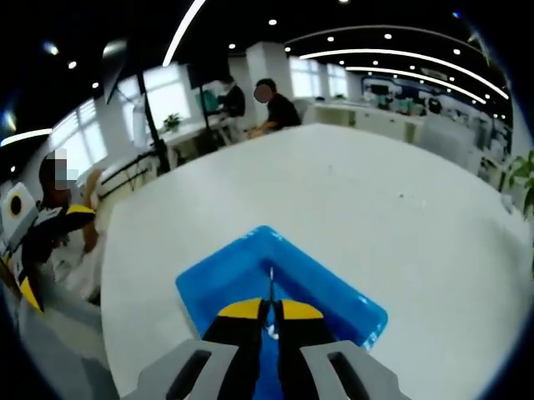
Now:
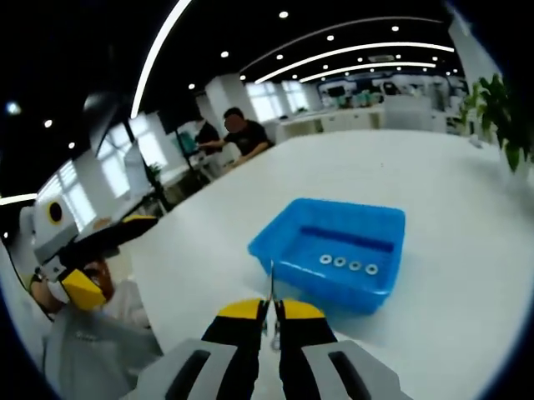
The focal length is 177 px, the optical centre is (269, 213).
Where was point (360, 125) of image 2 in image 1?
[394, 132]
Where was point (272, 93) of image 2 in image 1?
[314, 72]
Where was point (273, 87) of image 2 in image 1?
[317, 67]
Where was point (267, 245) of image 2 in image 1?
[205, 274]
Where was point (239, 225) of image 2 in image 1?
[208, 221]
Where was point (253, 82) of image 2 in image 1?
[297, 56]
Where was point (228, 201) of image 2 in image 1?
[214, 182]
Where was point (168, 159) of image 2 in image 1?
[191, 112]
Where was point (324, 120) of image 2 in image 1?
[359, 114]
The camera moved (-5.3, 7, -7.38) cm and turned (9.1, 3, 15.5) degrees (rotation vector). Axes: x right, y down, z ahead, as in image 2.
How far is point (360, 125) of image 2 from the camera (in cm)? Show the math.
In image 1: (394, 132)
Lens distortion: too large to triangulate
Estimated depth: about 199.3 cm
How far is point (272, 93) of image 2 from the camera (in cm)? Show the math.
In image 1: (314, 72)
Lens distortion: too large to triangulate
Estimated depth: about 461.1 cm
